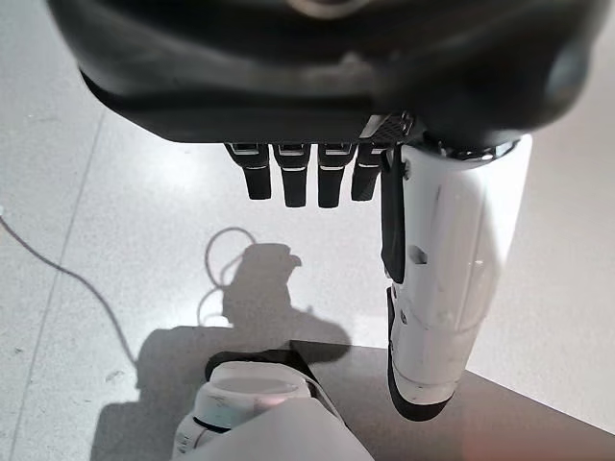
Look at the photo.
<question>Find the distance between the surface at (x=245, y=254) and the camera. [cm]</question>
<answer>53.5cm.</answer>
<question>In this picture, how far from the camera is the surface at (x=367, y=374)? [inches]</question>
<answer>20.5in.</answer>
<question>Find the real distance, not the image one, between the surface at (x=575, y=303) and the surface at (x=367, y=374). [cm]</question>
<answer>49.0cm.</answer>
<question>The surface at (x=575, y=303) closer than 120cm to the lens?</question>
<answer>Yep.</answer>
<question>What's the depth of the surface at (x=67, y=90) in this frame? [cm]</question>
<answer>54.9cm.</answer>
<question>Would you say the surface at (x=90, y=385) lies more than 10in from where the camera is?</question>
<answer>Yep.</answer>
